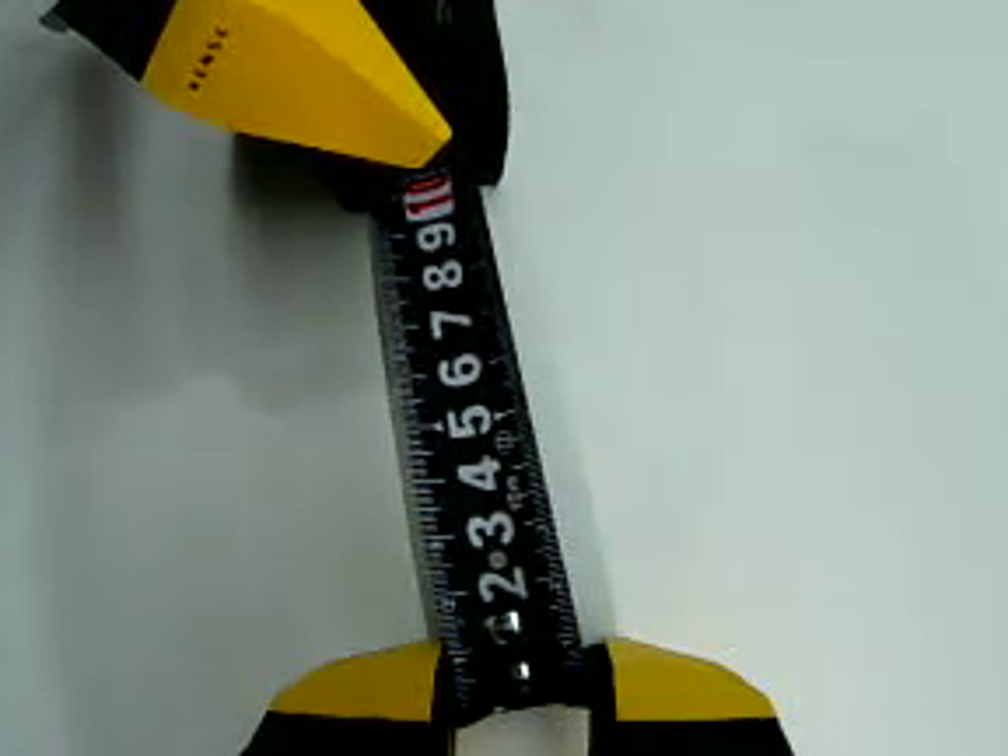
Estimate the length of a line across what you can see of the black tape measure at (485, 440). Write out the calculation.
Real size ≈ 2.1 cm
Edge pixels: (404, 457), (534, 430)
Size in pixels = √((534 - 404)² + (457 - 430)²) = 133 px
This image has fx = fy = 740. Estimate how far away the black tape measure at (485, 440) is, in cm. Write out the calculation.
Distance = focal length × real size / size in pixels = 740 × 2.1 / 133 = 11.7 cm
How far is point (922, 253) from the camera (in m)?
0.151
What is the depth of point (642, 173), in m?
0.164
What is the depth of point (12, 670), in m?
0.125
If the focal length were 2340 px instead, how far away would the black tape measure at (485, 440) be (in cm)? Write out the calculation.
Distance = focal length × real size / size in pixels = 2340 × 2.1 / 133 = 36.9 cm
